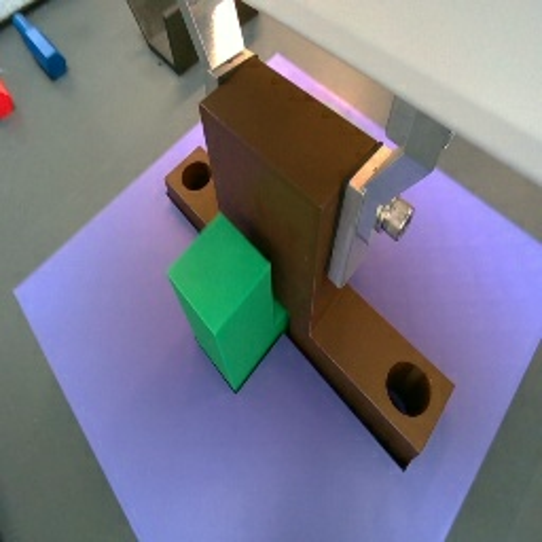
[INFO] the point at (119, 98) distance from lens: 13.7 in
[INFO] farther item, the point at (532, 377) vs the point at (79, 382): the point at (532, 377)
[INFO] the point at (79, 382) to the point at (532, 377) dist: 10.8 in
[INFO] nearer item, the point at (369, 286) vs the point at (176, 45): the point at (369, 286)
[INFO] the point at (316, 515) range from camera: 5.7 in
[INFO] Distance (the point at (119, 98), the point at (316, 515)): 13.6 in
[INFO] viewer distance to the point at (20, 443): 8.5 in
